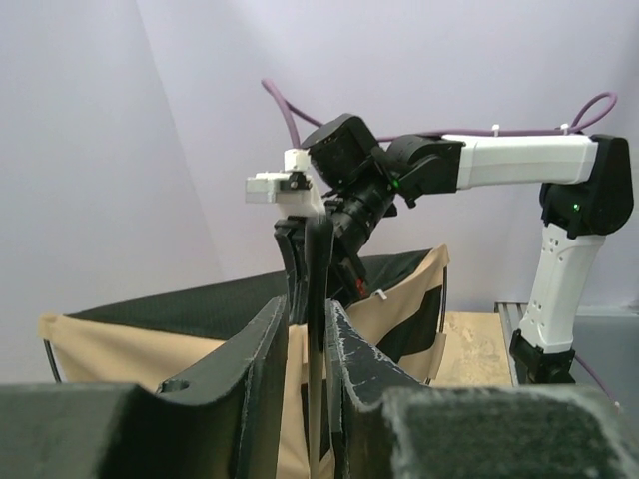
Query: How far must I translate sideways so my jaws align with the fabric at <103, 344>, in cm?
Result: It comes to 24.5 cm left.
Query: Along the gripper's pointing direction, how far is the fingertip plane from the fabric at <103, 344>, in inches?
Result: Roughly 5.0 in.
